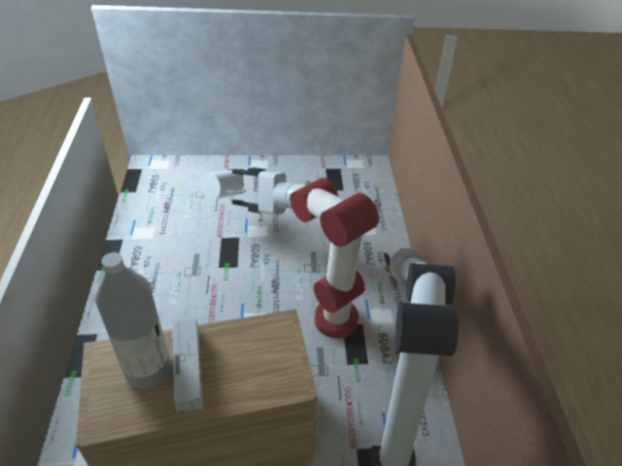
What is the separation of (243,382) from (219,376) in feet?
0.16

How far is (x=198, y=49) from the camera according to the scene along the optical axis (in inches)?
71.05

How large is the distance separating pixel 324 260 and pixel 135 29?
924mm

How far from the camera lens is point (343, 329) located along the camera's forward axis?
1496mm

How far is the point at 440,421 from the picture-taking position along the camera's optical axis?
1345mm

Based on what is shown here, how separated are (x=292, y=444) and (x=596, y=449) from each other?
168.0cm

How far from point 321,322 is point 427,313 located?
2.290 ft

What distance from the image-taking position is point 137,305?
0.92 meters

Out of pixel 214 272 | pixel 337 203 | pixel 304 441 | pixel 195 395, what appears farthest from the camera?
pixel 214 272

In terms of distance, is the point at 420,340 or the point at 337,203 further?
the point at 337,203

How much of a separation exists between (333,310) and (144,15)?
107.4 centimetres

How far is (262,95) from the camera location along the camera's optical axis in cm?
193.1

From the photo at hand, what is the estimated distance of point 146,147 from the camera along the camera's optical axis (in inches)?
81.11

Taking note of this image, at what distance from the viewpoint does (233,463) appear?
1171 millimetres

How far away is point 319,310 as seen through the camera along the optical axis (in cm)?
154.2

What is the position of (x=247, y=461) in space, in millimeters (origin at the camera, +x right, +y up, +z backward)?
(-134, -483, -1180)

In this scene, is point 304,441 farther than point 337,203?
No

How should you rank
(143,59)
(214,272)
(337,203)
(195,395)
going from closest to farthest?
(195,395)
(337,203)
(214,272)
(143,59)

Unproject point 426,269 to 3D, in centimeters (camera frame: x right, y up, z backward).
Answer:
(23.0, -7.3, -109.1)

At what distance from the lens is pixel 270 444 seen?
1148mm

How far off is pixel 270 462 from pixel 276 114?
3.956 feet

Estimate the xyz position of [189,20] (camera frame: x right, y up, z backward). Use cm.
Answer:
(-37.5, 65.6, -174.0)
